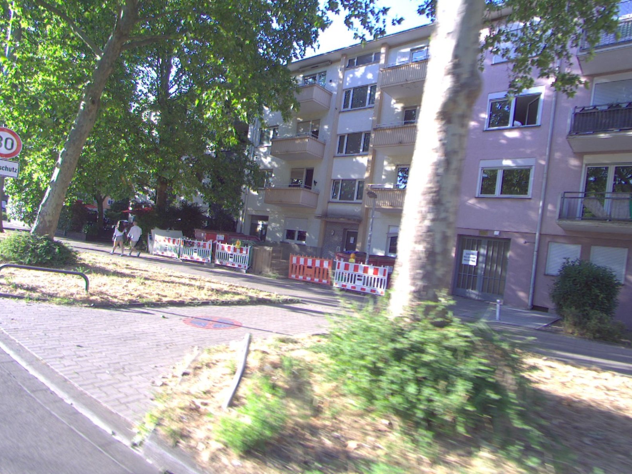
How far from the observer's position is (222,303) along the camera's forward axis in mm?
8591

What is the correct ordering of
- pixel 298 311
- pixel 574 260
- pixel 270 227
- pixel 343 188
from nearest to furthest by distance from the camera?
1. pixel 298 311
2. pixel 574 260
3. pixel 343 188
4. pixel 270 227

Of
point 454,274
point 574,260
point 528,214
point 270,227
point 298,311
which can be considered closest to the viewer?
point 454,274

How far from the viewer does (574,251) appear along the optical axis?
13.9 m

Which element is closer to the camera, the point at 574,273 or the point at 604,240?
the point at 574,273

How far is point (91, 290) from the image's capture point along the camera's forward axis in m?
7.52

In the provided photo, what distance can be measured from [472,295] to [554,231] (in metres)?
4.00

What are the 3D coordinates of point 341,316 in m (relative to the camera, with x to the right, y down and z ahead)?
(0.61, 1.79, 9.12)

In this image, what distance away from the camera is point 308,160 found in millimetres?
23056

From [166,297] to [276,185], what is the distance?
1721cm

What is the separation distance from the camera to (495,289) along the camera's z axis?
1583 cm

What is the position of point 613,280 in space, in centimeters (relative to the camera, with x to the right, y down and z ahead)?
(878, 123, 1121)

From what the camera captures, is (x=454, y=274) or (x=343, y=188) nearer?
(x=454, y=274)

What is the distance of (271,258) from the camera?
55.5ft

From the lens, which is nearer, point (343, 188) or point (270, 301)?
point (270, 301)

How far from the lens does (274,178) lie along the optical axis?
2490 cm

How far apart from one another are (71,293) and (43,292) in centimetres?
43

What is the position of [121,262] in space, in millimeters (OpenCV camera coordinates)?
(-7355, 918, 14989)

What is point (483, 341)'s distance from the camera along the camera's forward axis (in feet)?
26.5

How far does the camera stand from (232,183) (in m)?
19.9

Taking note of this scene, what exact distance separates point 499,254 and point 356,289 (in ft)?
21.6

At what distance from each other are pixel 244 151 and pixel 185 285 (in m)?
14.6

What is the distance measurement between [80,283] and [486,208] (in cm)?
1444
